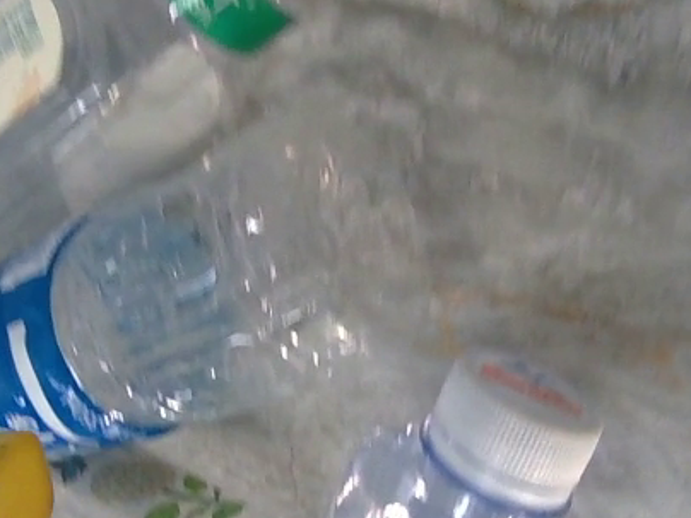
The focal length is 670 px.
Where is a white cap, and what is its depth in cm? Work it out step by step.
Location: (513, 431)
Opposite edges: (440, 395), (586, 468)
Size in the image = sqrt((586 - 440)^2 + (468 - 395)^2) = 163 px
True size ≈ 3.1 cm
Depth = focal length * true size / size in the image = 670 * 3.1 / 163 = 12.7 cm
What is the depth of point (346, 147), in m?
0.188
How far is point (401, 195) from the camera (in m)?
0.180
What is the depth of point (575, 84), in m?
0.158
